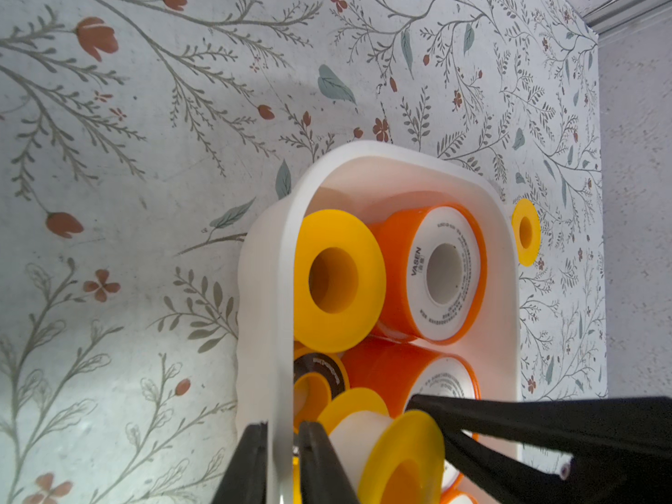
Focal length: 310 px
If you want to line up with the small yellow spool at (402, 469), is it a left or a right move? right
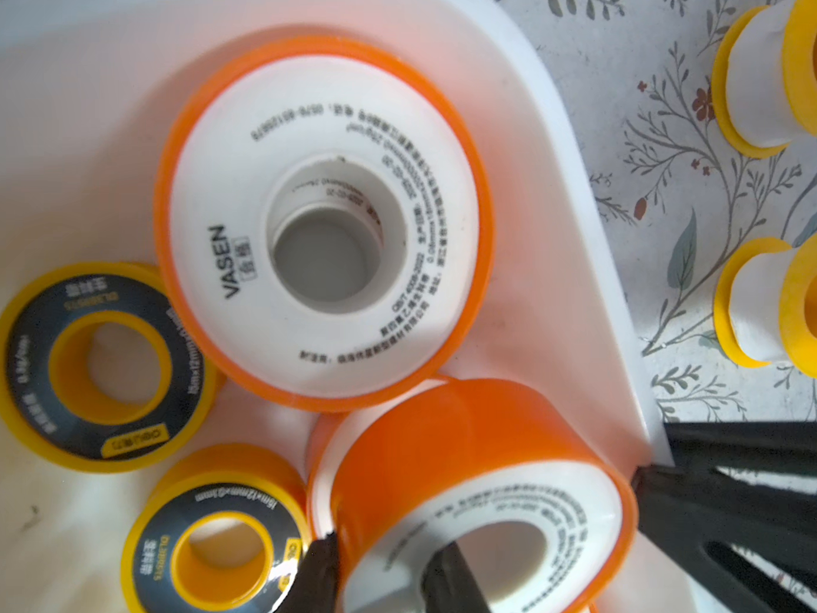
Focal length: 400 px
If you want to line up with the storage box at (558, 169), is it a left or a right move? right
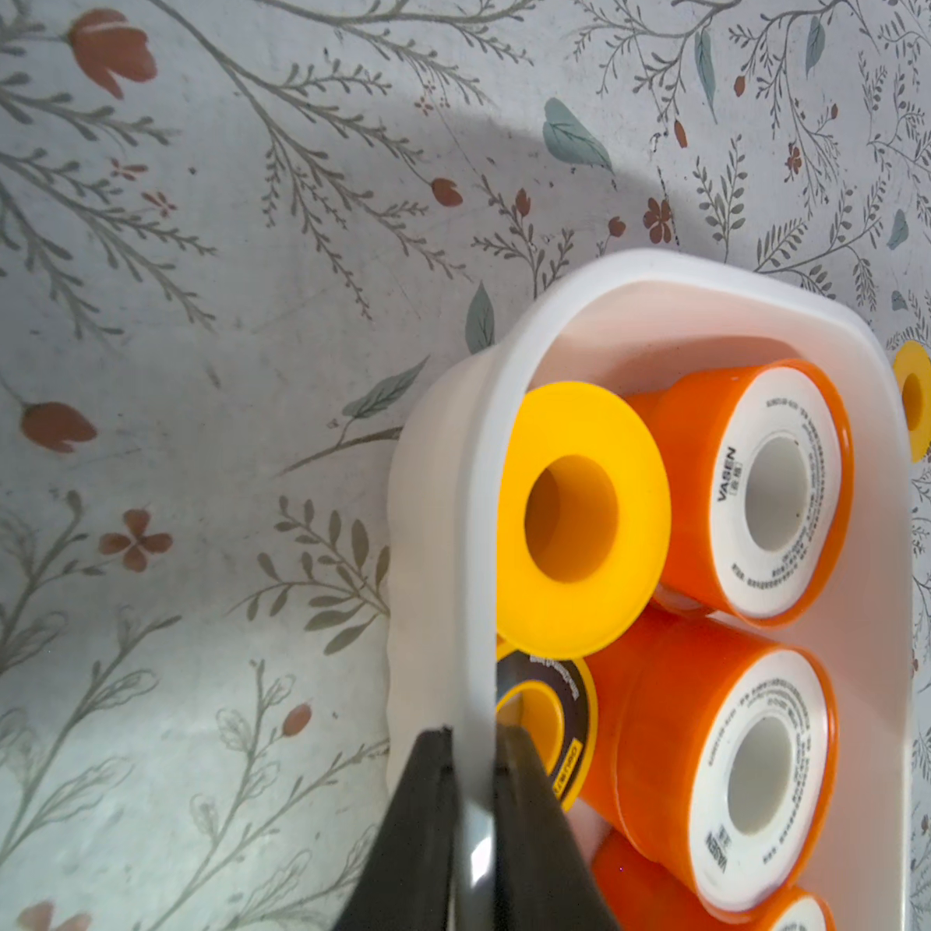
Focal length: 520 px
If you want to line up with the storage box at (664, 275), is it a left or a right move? right
